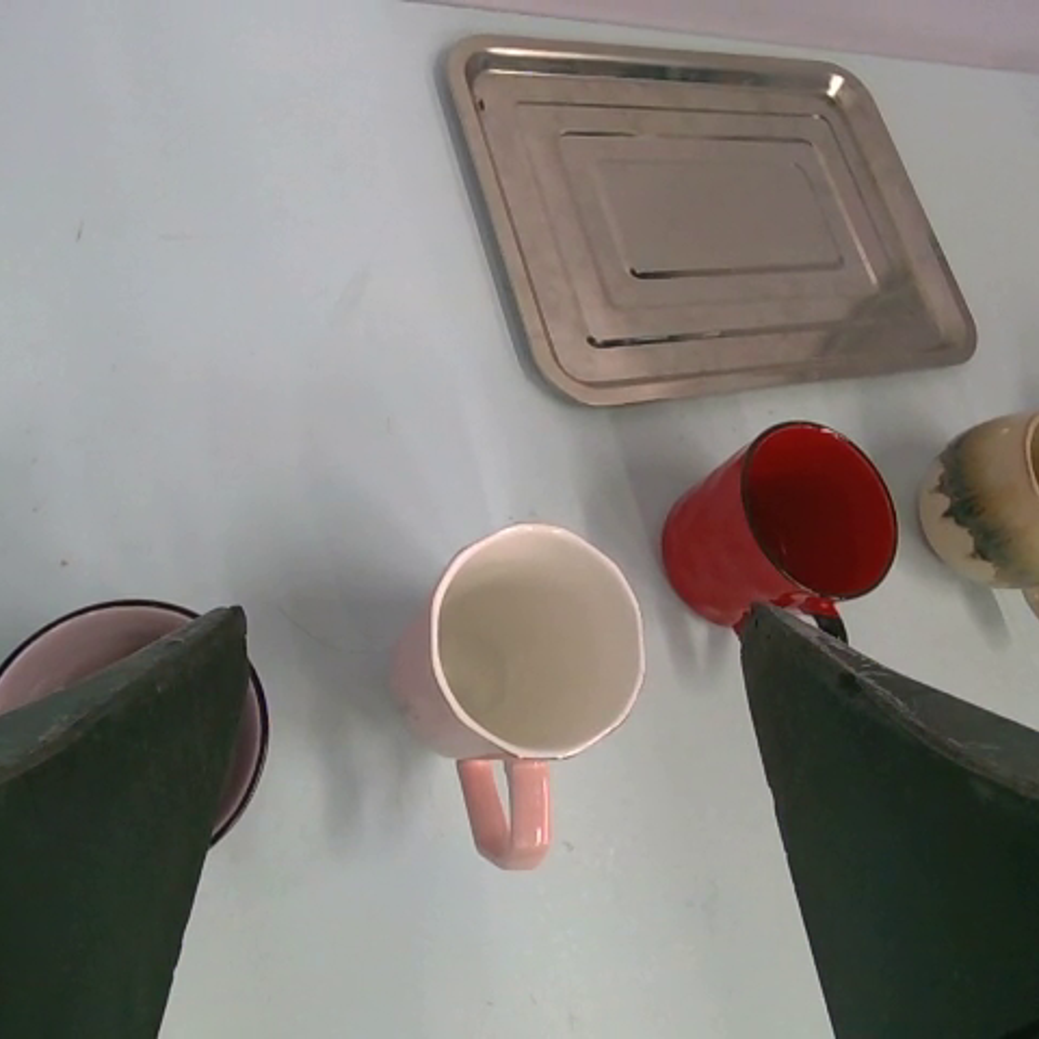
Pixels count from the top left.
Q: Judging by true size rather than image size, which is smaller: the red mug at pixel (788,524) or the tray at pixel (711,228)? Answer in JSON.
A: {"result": "red mug"}
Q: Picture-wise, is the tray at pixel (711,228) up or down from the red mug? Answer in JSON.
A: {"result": "up"}
